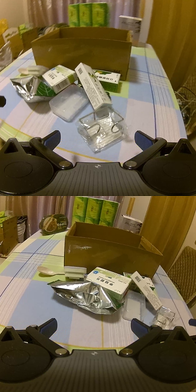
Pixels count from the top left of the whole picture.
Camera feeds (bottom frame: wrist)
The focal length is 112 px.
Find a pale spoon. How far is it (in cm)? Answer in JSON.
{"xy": [48, 271], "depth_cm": 33.9}
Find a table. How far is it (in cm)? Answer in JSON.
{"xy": [21, 289], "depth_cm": 27.3}
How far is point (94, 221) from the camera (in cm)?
56.3
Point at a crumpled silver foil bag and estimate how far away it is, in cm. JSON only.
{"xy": [87, 297], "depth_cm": 26.0}
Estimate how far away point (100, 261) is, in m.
0.344
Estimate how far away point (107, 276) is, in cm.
32.0
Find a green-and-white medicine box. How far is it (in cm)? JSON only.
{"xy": [109, 285], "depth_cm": 29.5}
